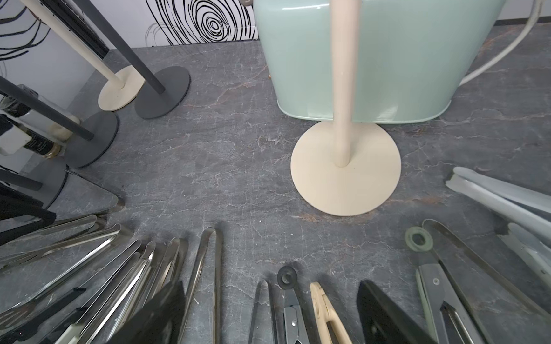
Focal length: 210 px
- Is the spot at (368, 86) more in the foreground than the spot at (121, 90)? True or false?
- True.
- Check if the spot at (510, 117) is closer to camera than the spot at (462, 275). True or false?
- False.
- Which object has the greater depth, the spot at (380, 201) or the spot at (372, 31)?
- The spot at (380, 201).
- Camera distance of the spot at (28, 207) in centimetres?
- 26.1 cm.
